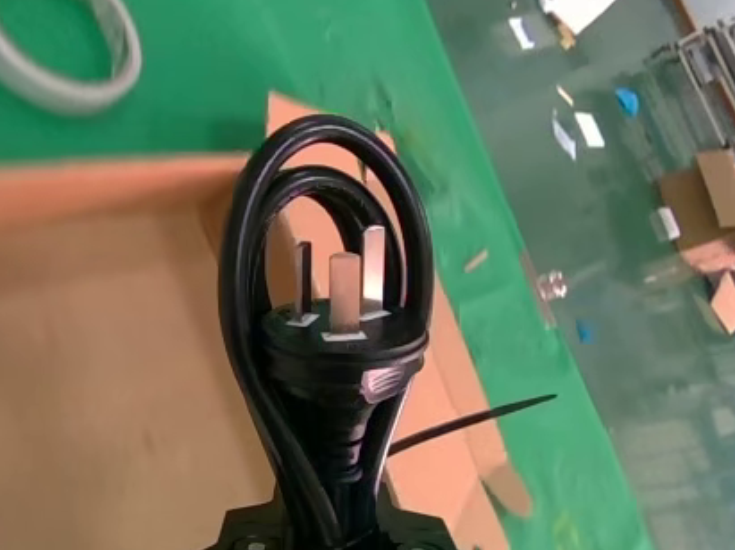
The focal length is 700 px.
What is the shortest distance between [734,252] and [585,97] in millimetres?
1151

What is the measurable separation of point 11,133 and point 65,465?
0.156 m

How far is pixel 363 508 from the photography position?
0.131 meters

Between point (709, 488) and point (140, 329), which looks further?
point (709, 488)

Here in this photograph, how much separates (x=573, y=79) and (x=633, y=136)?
75.8 cm

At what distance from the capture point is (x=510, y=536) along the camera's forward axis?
524 millimetres

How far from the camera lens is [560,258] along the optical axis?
122.95 inches

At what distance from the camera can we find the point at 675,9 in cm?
663.6

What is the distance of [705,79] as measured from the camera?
6.156 m

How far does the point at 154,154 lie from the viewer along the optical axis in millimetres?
380

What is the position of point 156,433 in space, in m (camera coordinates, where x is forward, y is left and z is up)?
(0.323, 0.099, -0.074)

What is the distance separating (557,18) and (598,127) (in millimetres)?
658

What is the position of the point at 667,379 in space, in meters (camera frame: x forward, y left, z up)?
(3.663, -1.479, -0.514)

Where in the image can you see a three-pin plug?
(335,318)

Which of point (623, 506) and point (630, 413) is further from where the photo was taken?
point (630, 413)

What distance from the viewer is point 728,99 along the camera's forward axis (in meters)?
6.072

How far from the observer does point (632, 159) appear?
4.305 m

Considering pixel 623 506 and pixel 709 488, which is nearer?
pixel 623 506
